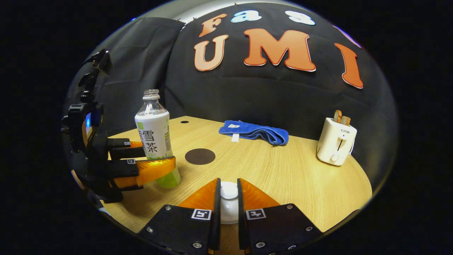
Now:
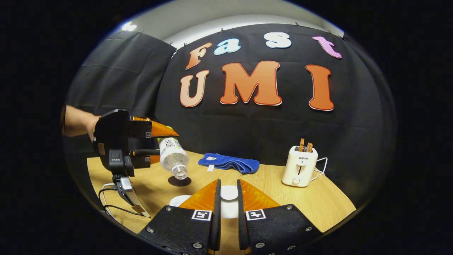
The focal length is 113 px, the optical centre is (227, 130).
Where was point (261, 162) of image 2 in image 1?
[289, 133]
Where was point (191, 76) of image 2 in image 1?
[206, 42]
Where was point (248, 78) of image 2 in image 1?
[277, 42]
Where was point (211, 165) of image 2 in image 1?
[236, 135]
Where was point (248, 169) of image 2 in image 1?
[279, 139]
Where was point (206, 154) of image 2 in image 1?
[226, 122]
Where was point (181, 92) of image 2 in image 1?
[196, 58]
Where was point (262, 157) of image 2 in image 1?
[291, 127]
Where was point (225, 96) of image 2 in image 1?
[250, 57]
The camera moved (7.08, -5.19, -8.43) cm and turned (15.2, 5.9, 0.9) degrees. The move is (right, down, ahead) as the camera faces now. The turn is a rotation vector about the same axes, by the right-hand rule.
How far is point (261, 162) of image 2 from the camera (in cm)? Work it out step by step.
In image 1: (289, 133)
Lens distortion: too large to triangulate
Depth ~ 60.3 cm
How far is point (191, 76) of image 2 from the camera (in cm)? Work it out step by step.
In image 1: (206, 42)
Lens distortion: too large to triangulate
Depth ~ 75.9 cm
